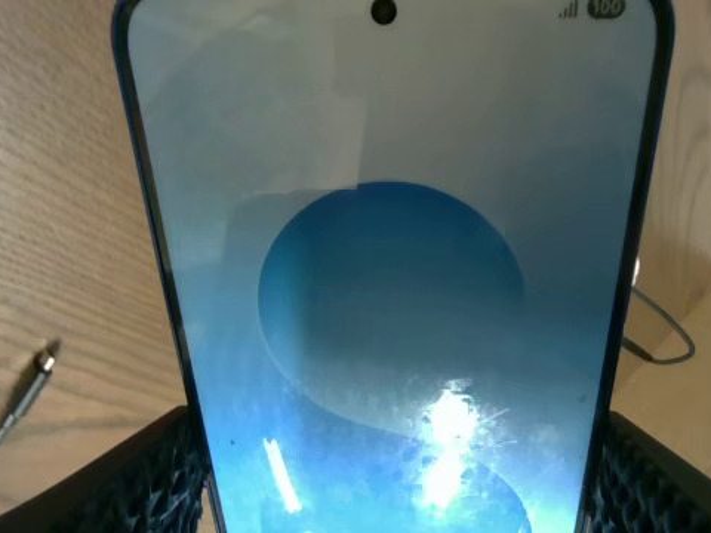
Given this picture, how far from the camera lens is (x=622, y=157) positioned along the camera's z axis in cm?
6.6

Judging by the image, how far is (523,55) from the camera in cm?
6.3

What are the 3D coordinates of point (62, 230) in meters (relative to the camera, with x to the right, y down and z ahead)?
(-0.116, -0.015, 0.203)

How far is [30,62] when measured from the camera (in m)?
0.168

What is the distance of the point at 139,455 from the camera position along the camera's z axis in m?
0.075

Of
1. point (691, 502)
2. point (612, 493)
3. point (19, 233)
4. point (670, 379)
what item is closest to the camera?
point (691, 502)

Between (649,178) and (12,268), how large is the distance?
0.223m

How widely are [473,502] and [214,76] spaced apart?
8.6cm

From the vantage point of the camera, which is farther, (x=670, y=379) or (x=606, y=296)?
(x=670, y=379)

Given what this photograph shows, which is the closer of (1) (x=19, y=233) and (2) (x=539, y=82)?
(2) (x=539, y=82)

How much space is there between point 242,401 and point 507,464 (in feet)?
0.162

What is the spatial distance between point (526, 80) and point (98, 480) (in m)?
0.079

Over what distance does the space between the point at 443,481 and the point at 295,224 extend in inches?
2.17

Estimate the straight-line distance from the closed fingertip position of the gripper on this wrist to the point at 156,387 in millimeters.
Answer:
214

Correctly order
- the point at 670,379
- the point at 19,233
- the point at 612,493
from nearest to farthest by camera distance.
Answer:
1. the point at 612,493
2. the point at 19,233
3. the point at 670,379

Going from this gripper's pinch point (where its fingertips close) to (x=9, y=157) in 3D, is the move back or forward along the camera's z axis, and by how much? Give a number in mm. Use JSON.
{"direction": "forward", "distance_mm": 85}

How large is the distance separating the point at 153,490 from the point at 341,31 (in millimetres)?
74

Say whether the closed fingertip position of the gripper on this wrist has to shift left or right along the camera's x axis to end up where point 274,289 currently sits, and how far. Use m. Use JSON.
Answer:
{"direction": "left", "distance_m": 0.021}

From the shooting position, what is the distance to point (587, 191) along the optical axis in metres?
0.068

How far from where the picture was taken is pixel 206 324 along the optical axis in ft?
0.273

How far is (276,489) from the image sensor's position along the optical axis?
0.305 feet

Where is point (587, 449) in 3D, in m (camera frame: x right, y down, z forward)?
(0.042, 0.033, 0.083)

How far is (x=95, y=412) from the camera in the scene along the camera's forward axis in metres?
0.260

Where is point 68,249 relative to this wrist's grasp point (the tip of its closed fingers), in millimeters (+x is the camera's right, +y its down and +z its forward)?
(-125, -41, 113)

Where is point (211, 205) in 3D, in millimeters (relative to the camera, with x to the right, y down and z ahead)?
(-22, -9, 76)

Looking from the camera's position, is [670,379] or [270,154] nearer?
[270,154]

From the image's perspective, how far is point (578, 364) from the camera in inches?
3.07
